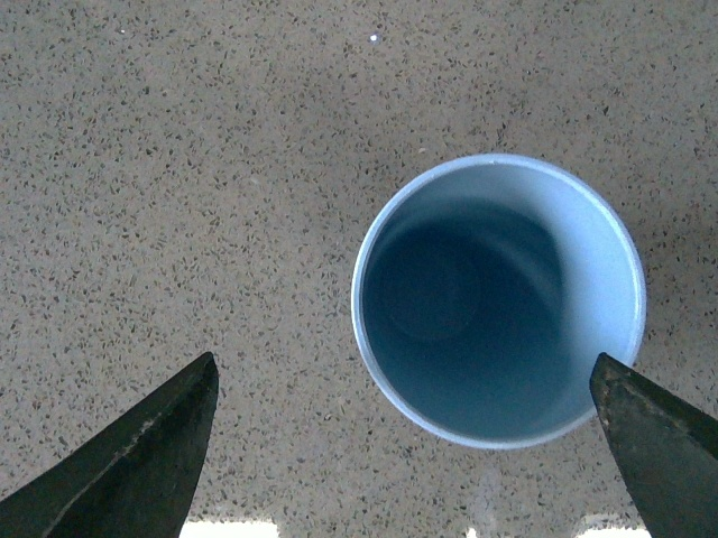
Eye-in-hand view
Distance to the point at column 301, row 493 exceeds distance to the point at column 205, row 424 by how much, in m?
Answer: 0.12
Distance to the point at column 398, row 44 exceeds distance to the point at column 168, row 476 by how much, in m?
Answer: 0.15
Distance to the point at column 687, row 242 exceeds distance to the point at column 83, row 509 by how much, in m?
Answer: 0.17
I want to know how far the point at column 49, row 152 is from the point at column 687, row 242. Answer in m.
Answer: 0.33
